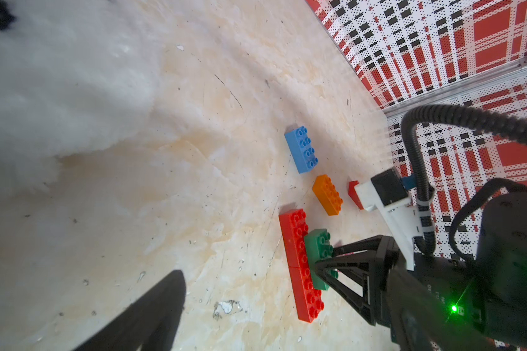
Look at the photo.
Operator: I'd like the distance from the camera to the orange brick seen at (325, 191).
a: 59 cm
b: 35 cm
Robot: b
Operator: Give the straight-line distance between the blue brick seen at (298, 140) and the tool tip.
a: 24 cm
b: 13 cm
Robot: a
Operator: Is the green brick seen at (319, 249) inside 10 cm of the manipulator's finger tips?
a: No
b: Yes
Robot: a
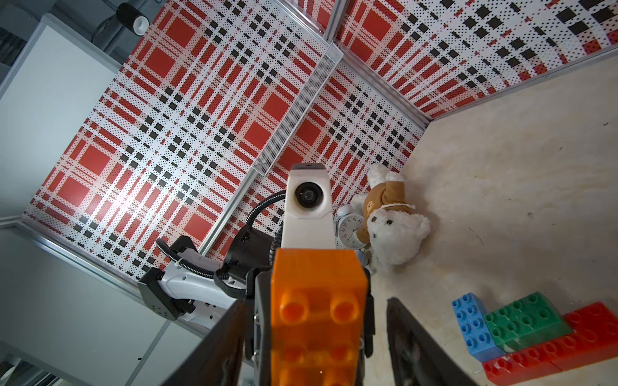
Operator: I'd like the distance from the camera to the blue brick seen at (468, 307).
a: 28 cm
b: 54 cm
Robot: a
Operator: Give the straight-line distance between the green brick seen at (526, 323) and the tool tip.
a: 13 cm
b: 55 cm
c: 27 cm
Robot: c
